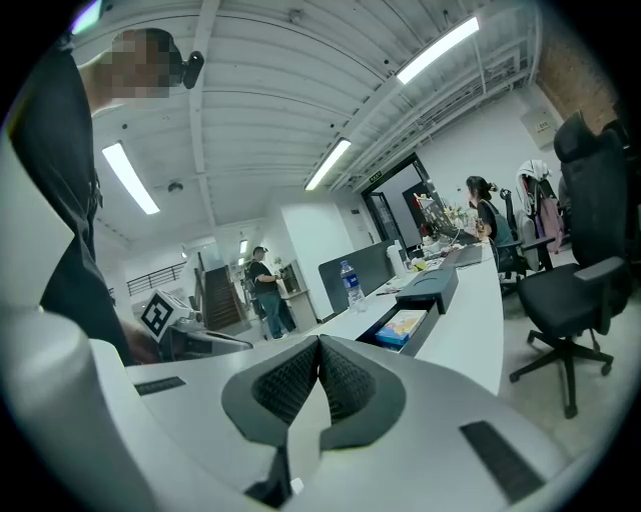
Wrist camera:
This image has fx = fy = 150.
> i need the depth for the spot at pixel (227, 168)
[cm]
182.5 centimeters
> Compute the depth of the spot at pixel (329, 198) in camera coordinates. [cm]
325.2 centimeters
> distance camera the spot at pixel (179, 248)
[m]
3.239 meters
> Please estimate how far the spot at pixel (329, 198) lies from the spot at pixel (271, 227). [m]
1.421 meters
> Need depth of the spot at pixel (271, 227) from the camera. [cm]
319.8 centimeters
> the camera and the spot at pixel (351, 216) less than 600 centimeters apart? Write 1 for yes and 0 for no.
1
